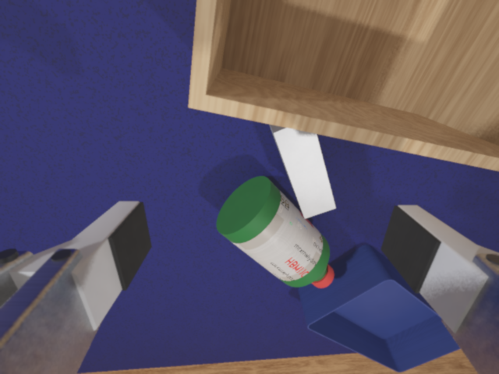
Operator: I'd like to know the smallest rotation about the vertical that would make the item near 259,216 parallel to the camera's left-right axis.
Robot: around 49°
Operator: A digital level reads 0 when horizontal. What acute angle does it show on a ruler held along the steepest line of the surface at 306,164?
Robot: around 0°
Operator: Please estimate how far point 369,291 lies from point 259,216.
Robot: around 11.0 in
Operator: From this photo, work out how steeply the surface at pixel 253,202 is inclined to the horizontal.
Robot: around 90°
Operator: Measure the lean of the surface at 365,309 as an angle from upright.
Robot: around 90°
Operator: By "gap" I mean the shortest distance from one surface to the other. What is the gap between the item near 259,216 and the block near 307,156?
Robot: around 0.3 in
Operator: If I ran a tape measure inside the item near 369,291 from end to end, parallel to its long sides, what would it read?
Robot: around 9.7 in
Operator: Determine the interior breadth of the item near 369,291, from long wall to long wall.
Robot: around 4.9 in
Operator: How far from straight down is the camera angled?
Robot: around 32°
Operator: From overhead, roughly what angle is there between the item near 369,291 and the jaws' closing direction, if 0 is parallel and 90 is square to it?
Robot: around 41°
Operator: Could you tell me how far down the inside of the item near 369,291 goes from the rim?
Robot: around 2.1 in
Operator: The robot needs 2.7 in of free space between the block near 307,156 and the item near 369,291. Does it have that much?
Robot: yes
